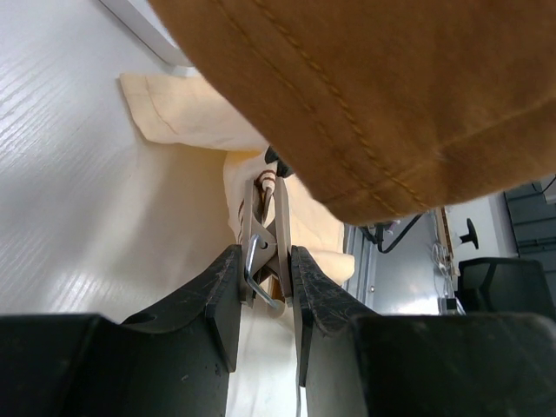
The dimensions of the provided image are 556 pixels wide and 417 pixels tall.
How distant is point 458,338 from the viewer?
0.106 feet

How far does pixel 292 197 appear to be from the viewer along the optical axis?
38.7 centimetres

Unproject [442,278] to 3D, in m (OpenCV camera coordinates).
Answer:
(0.429, 0.172, 0.894)

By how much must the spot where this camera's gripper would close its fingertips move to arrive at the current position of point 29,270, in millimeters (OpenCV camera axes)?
(-124, 13, 24)

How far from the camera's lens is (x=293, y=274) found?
4.31 inches

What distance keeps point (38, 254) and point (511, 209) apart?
9.625 ft

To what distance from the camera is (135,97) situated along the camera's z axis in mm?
249

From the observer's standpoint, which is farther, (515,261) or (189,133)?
(515,261)

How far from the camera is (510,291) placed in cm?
199.3

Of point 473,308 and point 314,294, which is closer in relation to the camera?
point 314,294

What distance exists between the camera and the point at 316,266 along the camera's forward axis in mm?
114

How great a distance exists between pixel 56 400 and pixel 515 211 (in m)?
2.977

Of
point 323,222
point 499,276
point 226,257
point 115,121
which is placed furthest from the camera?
point 499,276

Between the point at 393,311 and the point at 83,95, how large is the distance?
53.1cm

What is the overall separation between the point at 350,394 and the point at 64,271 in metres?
0.193

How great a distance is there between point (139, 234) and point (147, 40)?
0.501 feet

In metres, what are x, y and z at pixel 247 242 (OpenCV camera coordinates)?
(-0.014, 0.012, 0.139)

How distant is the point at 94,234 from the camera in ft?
0.668

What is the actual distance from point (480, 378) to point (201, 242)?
9.98 inches

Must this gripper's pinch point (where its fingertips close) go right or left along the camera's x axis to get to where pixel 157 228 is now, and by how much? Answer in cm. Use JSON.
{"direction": "left", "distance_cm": 8.1}

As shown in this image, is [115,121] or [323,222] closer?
[115,121]

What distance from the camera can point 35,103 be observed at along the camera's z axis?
192 mm

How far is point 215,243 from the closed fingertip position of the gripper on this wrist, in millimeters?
142

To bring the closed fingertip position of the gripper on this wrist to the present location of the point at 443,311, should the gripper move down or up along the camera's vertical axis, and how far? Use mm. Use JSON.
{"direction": "down", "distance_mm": 229}

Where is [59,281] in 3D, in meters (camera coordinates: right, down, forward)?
(-0.121, 0.037, 0.183)

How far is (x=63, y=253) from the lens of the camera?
188 millimetres

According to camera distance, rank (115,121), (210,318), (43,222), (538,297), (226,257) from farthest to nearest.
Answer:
(538,297), (115,121), (43,222), (226,257), (210,318)
